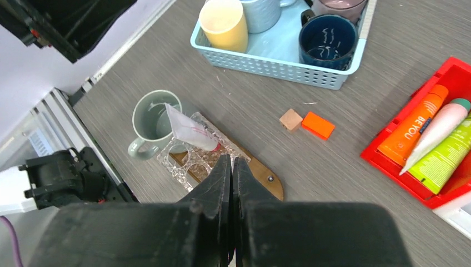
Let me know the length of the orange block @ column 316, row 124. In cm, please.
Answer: 5.1 centimeters.
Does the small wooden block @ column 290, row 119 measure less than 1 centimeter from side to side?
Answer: No.
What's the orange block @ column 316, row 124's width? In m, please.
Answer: 0.030 meters.
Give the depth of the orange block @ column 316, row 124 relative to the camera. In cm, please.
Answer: 41.2 centimeters.
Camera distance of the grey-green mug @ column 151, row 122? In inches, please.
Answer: 17.7 inches.
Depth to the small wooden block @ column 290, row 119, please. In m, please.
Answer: 0.421 meters.
